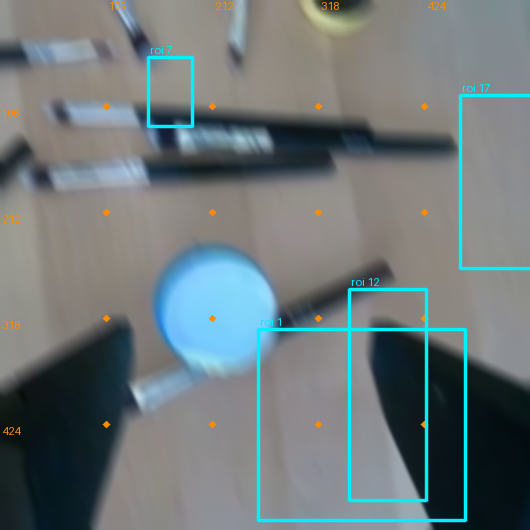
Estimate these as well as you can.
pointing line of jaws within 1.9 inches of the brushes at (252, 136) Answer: yep
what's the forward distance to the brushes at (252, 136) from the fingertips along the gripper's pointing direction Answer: About 4.7 inches.
